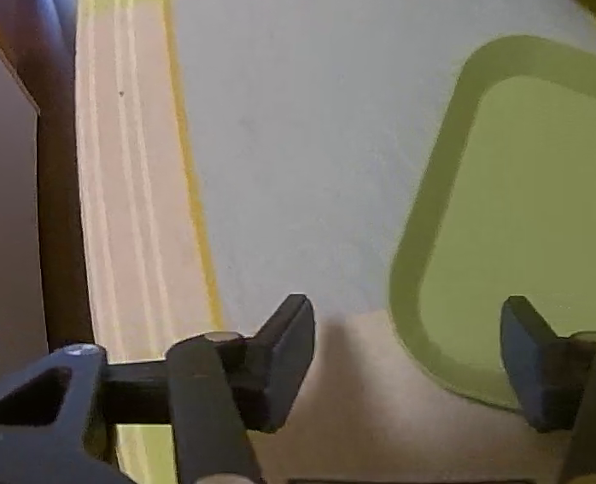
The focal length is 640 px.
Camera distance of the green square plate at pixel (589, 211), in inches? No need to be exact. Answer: 8 in
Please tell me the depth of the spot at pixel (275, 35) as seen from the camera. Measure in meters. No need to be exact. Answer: 0.25 m
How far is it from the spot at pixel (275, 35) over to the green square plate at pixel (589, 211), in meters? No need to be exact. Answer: 0.14 m
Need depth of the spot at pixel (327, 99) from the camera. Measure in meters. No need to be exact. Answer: 0.23 m
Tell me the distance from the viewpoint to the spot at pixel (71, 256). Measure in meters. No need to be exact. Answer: 1.06 m
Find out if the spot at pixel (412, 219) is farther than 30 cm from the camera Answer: No
